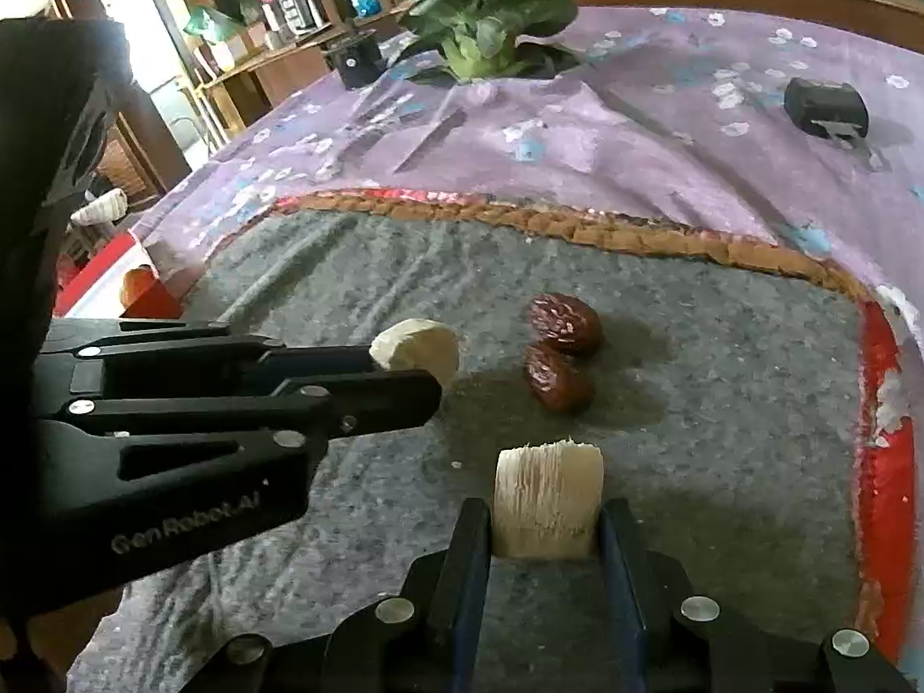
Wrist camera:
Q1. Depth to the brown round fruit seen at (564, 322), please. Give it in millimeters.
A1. Looks like 169 millimeters.

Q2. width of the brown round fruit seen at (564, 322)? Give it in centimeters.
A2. I'd put it at 2 centimeters.

